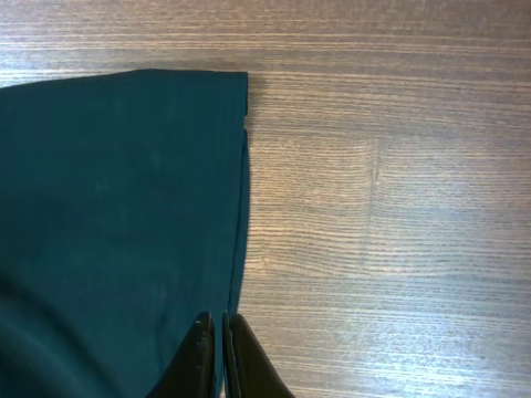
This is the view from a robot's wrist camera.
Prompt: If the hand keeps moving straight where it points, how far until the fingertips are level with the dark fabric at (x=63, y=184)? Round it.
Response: around 17 cm

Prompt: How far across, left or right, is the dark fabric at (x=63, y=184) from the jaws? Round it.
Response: 12 cm to the left

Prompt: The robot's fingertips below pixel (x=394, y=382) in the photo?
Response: no

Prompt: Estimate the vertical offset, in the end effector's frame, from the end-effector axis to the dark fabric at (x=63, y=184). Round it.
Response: 3 cm down

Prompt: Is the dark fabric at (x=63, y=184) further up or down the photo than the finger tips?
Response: up

